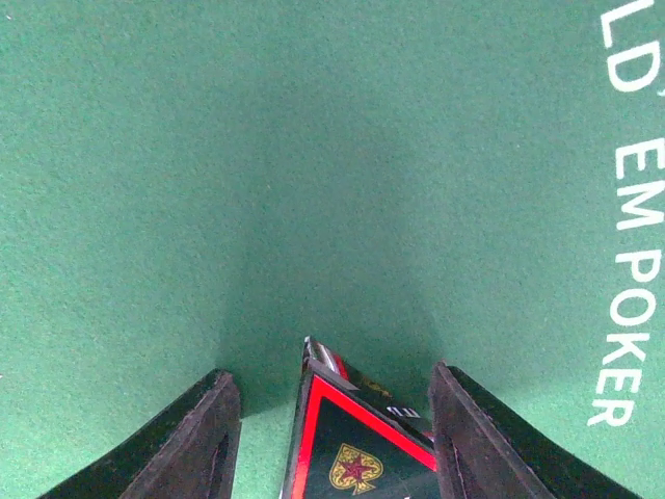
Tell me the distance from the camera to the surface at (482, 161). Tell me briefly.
Somewhere near 83 mm.
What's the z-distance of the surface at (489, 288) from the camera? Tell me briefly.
Close to 90 mm.
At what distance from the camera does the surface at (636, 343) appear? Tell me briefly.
About 96 mm from the camera.
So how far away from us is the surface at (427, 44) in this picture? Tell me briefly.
Its depth is about 76 mm.
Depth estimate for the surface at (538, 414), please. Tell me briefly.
Approximately 100 mm.
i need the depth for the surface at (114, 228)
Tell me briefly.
82 mm from the camera.
